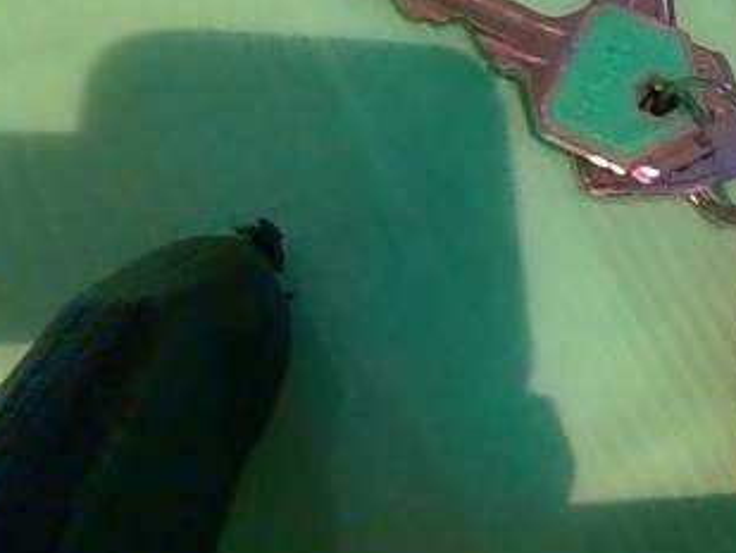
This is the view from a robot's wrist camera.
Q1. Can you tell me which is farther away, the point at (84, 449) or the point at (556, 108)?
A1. point at (556, 108)

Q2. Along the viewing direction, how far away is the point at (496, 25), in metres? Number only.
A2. 0.125

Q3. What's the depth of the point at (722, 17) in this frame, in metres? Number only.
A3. 0.133

